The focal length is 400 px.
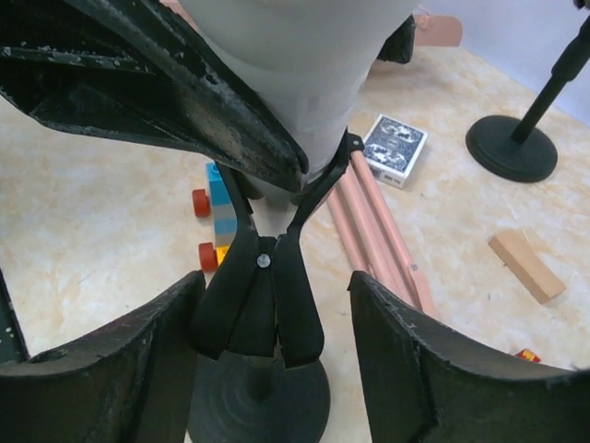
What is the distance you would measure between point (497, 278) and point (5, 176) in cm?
50.6

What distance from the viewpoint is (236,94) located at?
2.83 inches

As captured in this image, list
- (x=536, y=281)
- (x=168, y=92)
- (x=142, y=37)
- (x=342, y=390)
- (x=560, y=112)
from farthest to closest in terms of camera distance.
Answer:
(x=560, y=112), (x=536, y=281), (x=342, y=390), (x=168, y=92), (x=142, y=37)

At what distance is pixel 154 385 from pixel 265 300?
0.041 metres

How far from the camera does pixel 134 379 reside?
7.5 centimetres

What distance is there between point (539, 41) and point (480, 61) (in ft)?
0.269

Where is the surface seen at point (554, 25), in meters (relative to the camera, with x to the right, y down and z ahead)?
(0.369, -0.278, 0.566)

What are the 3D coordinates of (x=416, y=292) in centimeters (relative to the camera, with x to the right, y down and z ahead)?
(10.1, 5.9, 33.4)

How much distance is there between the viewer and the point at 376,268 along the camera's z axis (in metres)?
0.329

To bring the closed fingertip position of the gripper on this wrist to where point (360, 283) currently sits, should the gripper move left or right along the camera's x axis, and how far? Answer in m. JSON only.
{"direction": "right", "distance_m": 0.027}

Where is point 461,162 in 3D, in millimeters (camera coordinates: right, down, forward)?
(202, -71, 485)

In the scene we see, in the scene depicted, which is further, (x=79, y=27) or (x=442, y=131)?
(x=442, y=131)

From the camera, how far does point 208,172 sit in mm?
286

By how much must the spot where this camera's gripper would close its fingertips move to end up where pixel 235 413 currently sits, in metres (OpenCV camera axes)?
(-0.036, 0.114, 0.131)

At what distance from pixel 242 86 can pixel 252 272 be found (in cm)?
6.0

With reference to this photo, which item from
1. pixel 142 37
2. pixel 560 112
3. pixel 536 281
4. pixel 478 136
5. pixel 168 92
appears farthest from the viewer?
pixel 560 112

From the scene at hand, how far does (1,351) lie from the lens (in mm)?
300

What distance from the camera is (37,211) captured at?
0.381 meters

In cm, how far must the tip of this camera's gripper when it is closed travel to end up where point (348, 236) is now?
24.4

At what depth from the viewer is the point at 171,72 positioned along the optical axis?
69mm

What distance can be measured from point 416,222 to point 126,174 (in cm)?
31.0

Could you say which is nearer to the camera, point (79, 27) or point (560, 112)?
point (79, 27)

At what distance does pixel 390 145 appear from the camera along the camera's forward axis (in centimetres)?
46.3

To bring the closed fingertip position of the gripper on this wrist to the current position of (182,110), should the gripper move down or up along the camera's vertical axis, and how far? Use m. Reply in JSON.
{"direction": "up", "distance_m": 0.046}

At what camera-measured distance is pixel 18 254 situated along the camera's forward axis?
352 millimetres

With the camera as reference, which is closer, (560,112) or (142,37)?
(142,37)
